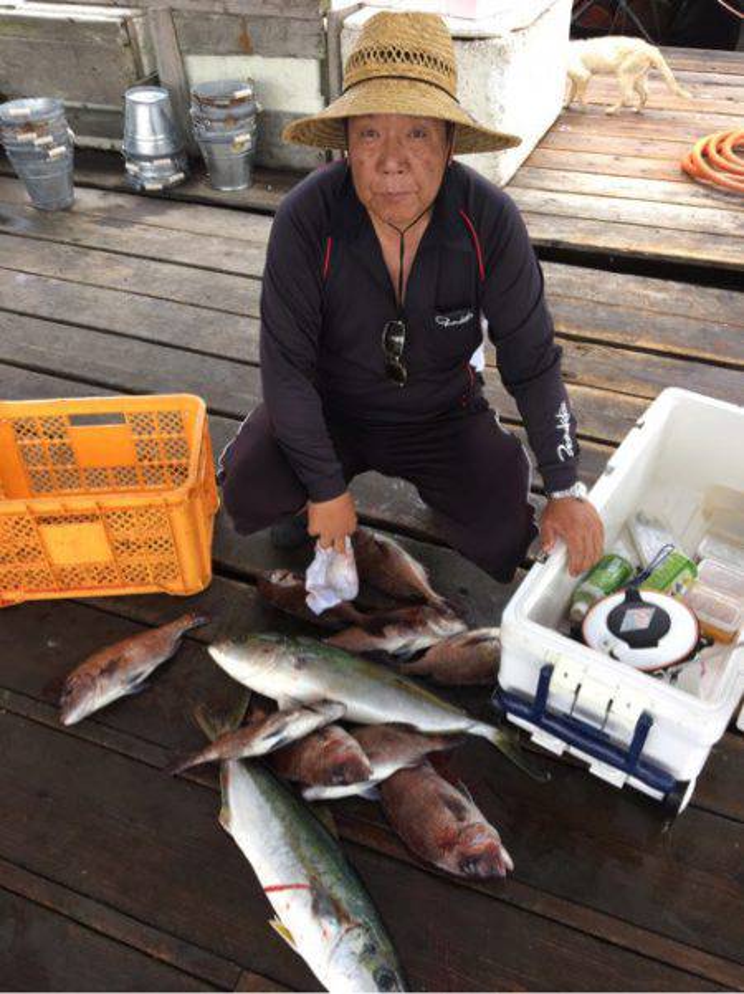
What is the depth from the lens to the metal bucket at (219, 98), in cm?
447.7
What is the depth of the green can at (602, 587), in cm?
198.3
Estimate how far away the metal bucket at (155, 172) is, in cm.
482.8
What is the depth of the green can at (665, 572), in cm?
200.8
